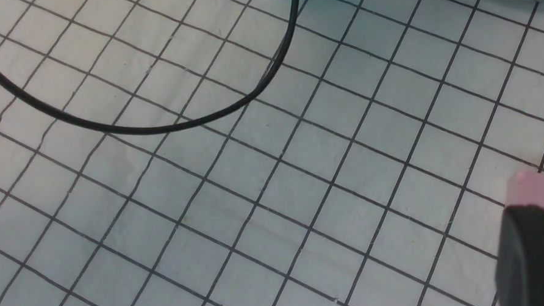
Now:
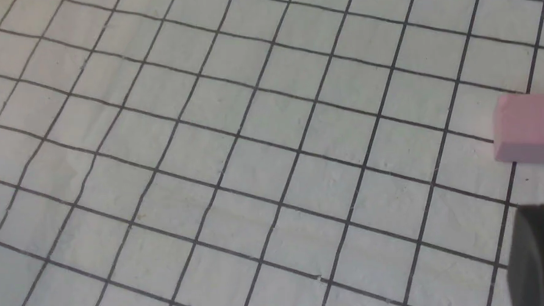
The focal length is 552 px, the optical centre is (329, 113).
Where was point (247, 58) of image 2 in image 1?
[296, 89]
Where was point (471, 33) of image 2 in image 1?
[499, 102]
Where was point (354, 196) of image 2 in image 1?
[375, 233]
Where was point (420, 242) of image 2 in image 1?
[427, 285]
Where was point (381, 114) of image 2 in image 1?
[409, 162]
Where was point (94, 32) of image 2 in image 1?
[161, 40]
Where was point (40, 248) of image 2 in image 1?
[95, 232]
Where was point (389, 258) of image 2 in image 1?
[399, 293]
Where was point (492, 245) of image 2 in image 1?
[489, 297]
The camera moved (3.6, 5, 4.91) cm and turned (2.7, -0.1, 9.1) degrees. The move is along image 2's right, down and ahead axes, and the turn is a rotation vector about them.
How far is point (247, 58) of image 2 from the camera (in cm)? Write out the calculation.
In image 1: (296, 89)
Lens distortion: small
Without the rotation = (296, 89) rotated by (-2.7, 0.1, -9.1) degrees = (296, 120)
Shift in y = 120 - 58 = 62 px
Pixels from centre = 120 - 113 = 7 px
Depth = (focal length × move down - pixels from centre × move ahead) / shift = (552 × 5 - 7 × 4.91) / 62 = (2760 - 34.37) / 62 = 2725.63 / 62 = 44.0 cm
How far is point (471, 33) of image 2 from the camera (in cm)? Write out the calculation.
In image 1: (499, 102)
Lens distortion: small
Without the rotation = (499, 102) rotated by (-2.7, 0.1, -9.1) degrees = (498, 101)
Shift in y = 101 - 33 = 68 px
Pixels from centre = 101 - 113 = -12 px
Depth = (focal length × move down - pixels from centre × move ahead) / shift = (552 × 5 - (-12) × 4.91) / 68 = (2760 - (-58.92)) / 68 = 2818.92 / 68 = 41.5 cm
